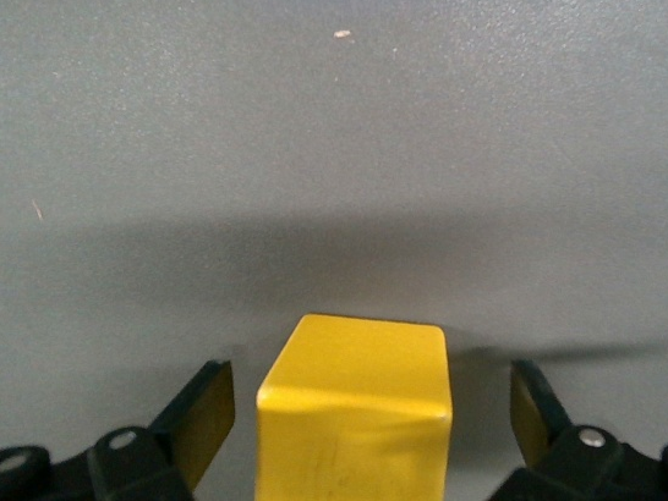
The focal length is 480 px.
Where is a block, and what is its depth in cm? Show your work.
Position in the image: (356, 408)
Edges: (257, 407), (450, 409)
Size in pixels = √((450 - 257)² + (409 - 407)²) = 193 px
True size ≈ 4.7 cm
Depth = focal length · true size / size in pixels = 480 · 4.7 / 193 = 11.7 cm
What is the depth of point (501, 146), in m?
0.15
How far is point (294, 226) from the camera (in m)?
0.16
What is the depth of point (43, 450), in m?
0.10
